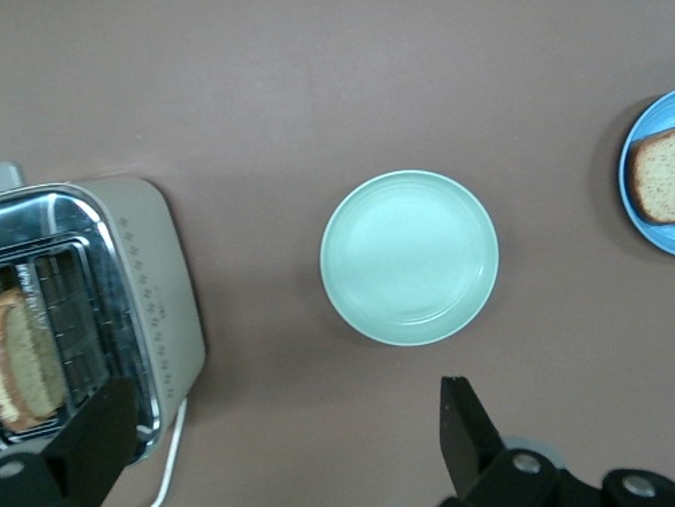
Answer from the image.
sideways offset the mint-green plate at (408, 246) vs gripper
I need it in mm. 108 millimetres to the right
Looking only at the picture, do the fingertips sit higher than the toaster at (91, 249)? No
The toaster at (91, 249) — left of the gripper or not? Yes
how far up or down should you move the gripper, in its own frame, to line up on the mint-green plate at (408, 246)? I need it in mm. 38 millimetres down
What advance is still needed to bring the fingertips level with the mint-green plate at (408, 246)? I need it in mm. 428 millimetres
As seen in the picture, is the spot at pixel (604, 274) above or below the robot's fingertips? Above
